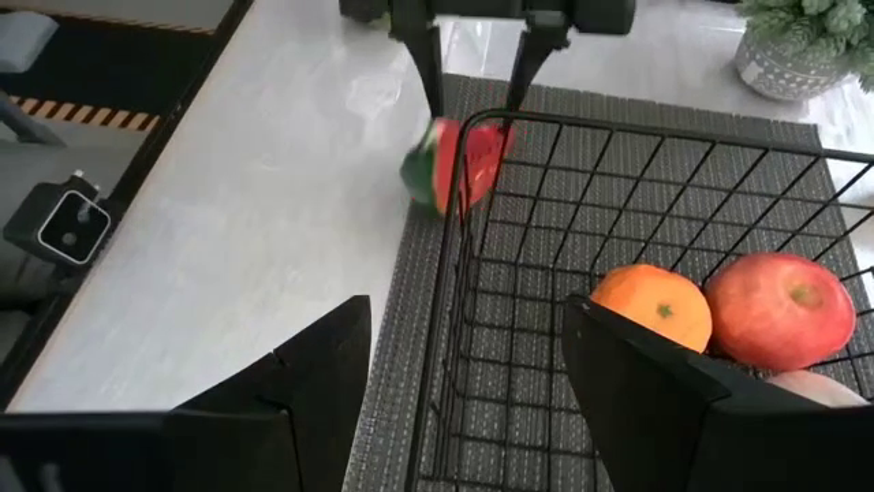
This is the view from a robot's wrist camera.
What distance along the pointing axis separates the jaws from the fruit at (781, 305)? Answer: 0.135 m.
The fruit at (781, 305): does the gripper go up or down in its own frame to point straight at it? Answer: Down.
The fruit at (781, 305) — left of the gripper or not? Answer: No.
